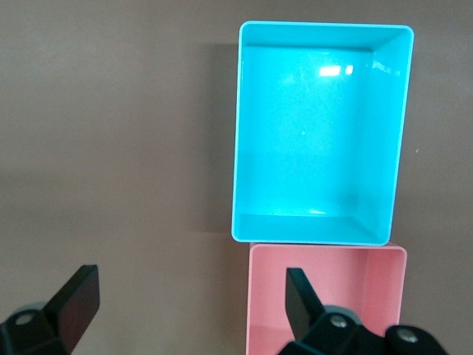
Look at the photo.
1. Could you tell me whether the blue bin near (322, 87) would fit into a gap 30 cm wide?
yes
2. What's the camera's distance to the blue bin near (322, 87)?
roughly 54.9 cm
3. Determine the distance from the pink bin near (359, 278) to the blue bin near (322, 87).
roughly 36.2 cm
